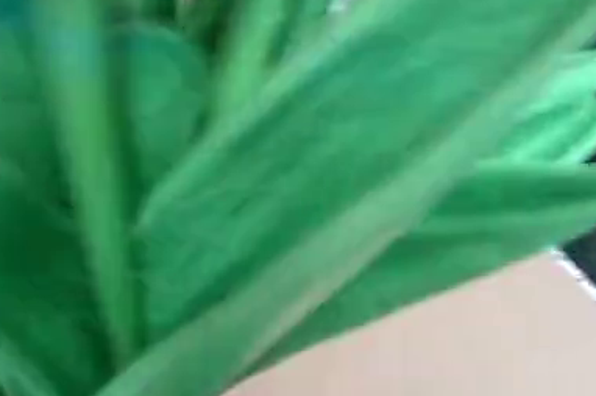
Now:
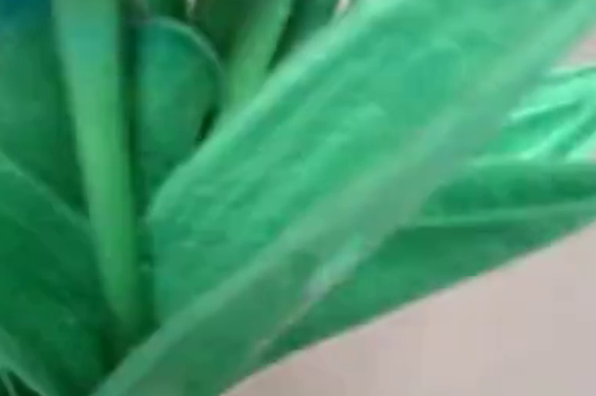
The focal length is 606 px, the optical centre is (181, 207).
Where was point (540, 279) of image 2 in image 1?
out of view
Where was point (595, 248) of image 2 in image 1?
out of view
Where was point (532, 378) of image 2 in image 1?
out of view
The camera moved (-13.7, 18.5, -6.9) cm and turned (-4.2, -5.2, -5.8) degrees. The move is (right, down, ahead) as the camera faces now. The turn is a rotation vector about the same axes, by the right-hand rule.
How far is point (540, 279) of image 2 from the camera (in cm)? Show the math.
In image 1: out of view, so can't triangulate
Depth: about 72.7 cm
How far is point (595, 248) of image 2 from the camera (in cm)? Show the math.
In image 1: out of view, so can't triangulate
Depth: about 74.5 cm
